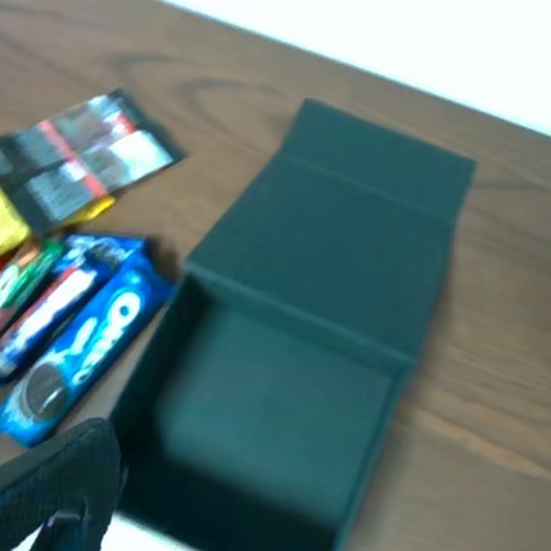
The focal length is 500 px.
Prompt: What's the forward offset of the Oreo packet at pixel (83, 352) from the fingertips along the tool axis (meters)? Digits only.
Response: 0.273

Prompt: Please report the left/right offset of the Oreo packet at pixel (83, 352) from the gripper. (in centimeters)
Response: left by 22.6

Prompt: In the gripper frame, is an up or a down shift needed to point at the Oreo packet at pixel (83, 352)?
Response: down

